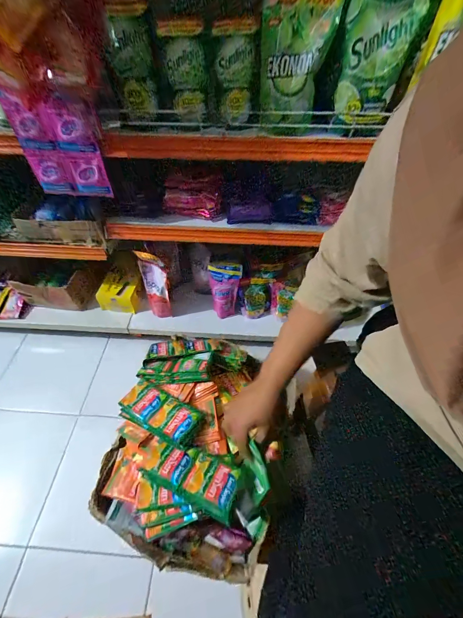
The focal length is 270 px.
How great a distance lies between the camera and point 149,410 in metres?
0.559

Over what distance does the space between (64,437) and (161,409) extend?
45.2 cm

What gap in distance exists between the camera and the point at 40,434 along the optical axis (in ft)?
2.626

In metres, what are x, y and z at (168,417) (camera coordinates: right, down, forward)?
(-0.125, 0.216, 0.541)

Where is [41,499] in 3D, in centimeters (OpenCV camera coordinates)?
(-49.1, 49.2, 70.4)

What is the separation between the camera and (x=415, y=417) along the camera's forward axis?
0.970 feet

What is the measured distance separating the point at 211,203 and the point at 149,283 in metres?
0.319

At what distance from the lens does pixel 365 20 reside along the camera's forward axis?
16.09 inches

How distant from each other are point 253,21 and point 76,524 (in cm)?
108.1

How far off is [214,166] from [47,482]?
0.911 m

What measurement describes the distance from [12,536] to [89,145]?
91.3 cm

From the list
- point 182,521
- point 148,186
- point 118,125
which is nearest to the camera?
point 182,521

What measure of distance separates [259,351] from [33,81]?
88.8 centimetres

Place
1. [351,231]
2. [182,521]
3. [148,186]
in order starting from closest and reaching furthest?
[351,231], [182,521], [148,186]

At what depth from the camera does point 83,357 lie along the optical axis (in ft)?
3.075

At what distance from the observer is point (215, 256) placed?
85.2cm

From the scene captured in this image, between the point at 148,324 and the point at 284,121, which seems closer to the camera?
the point at 284,121

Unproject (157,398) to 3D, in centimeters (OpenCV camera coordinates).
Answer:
(-15.8, 19.1, 57.9)

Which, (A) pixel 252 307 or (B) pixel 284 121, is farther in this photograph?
(A) pixel 252 307

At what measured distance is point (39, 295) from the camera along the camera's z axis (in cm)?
89.1

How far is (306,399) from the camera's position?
61.1 centimetres

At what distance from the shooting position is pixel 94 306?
3.011 feet

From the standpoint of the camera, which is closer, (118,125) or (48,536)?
(118,125)
